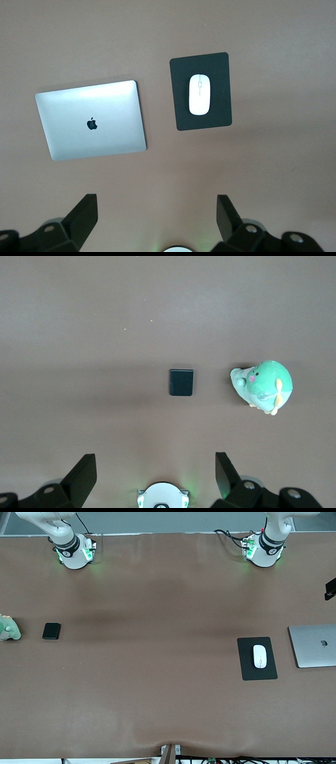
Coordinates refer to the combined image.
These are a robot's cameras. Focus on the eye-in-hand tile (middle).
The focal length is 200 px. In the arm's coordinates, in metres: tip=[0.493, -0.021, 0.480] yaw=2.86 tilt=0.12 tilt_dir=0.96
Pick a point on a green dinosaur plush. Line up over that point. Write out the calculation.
Green dinosaur plush: pixel (262, 386)
Spot straight below the gripper: (169, 366)
Offset right in the picture ≈ 0.219 m
Offset up in the picture ≈ -0.024 m
Picture right, in the arm's axes = (cos(yaw), sin(yaw)) = (cos(2.86), sin(2.86)) = (-0.961, 0.278)
Picture up, in the arm's axes = (-sin(yaw), cos(yaw)) = (-0.278, -0.961)
Move = offset right × picture right + offset up × picture up = 0.219 × (-0.961, 0.278) + (-0.024) × (-0.278, -0.961) = (-0.204, 0.084) m
Target = tip + move = (0.493, -0.021) + (-0.204, 0.084) = (0.289, 0.063) m
Distance to move = √((-0.204)² + 0.084²) = 0.221 m
Already lined up (within 0.02 m)? 0.221 ≥ 0.02, so no
